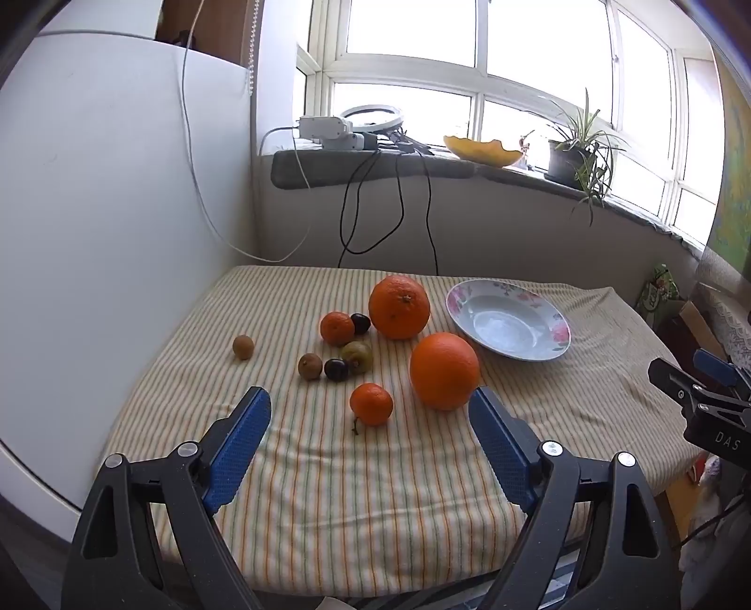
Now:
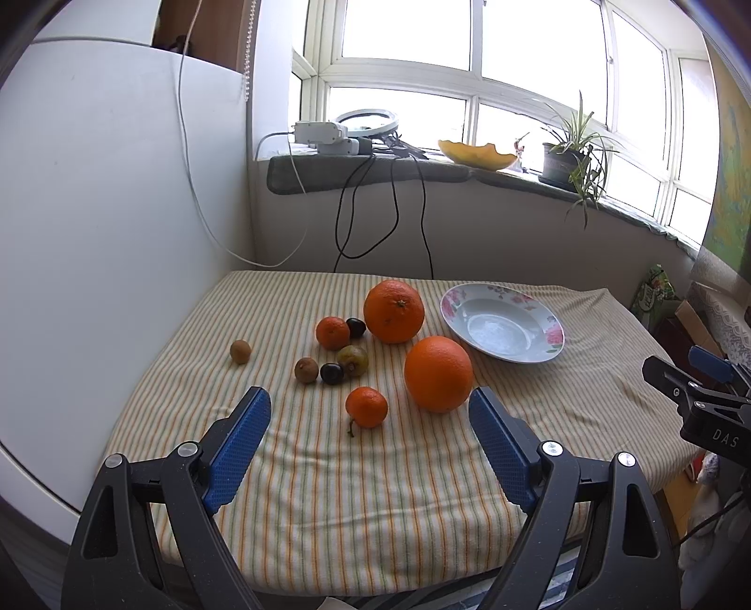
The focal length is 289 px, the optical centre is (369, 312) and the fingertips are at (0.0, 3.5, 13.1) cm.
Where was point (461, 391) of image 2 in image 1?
[467, 388]
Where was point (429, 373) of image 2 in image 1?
[435, 370]
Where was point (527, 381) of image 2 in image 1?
[533, 379]
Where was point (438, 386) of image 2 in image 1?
[443, 384]
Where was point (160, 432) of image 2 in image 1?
[161, 430]
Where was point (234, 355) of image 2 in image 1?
[237, 351]
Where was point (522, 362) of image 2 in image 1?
[528, 359]
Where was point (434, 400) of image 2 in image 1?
[440, 398]
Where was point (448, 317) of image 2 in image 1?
[454, 313]
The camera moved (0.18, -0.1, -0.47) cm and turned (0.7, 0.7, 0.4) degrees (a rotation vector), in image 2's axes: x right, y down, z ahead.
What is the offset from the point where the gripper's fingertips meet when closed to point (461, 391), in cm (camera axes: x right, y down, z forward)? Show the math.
Match in image 1: (467, 388)
Lens distortion: small
With the camera's turn undone = (467, 388) rotated by (-0.7, -0.7, -0.4) degrees = (464, 391)
Disparity in x = 464 - 461 = 3 px, too small to triangulate
Depth ≈ 23.6 cm
Right of the camera ≈ 8.0 cm
Down from the camera ≈ 6.9 cm
Offset = (right, down, depth) - fingertips = (8.0, 6.9, 23.6) - (0.0, 3.5, 13.1) = (8.0, 3.4, 10.5) cm
Would the fingertips close on that exact spot? no
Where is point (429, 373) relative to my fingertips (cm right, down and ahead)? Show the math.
Match in image 1: (435, 370)
Lens distortion: small
With the camera's turn undone = (435, 370) rotated by (-0.7, -0.7, -0.4) degrees = (432, 373)
Disparity in x = 432 - 429 = 3 px, too small to triangulate
Depth ≈ 24.0 cm
Right of the camera ≈ 5.1 cm
Down from the camera ≈ 5.3 cm
Offset = (right, down, depth) - fingertips = (5.1, 5.3, 24.0) - (0.0, 3.5, 13.1) = (5.1, 1.8, 10.9) cm
Would the fingertips close on that exact spot? no
